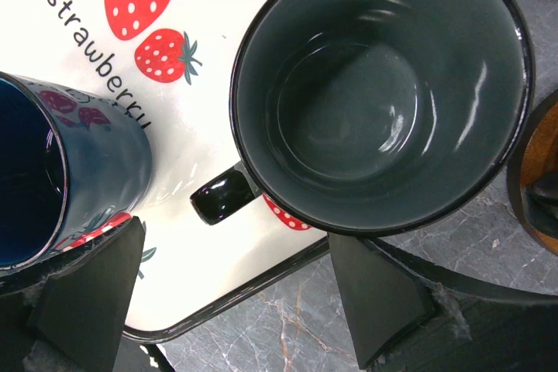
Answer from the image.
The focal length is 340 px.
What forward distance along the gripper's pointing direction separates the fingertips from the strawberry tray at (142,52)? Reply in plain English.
Approximately 116 mm.
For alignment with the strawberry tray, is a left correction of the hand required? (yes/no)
yes
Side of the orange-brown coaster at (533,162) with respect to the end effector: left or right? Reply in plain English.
The answer is right.
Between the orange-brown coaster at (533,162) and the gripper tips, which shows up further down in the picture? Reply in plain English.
In the picture, the gripper tips appear further down.
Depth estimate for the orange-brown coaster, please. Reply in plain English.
Depth: 165 mm.
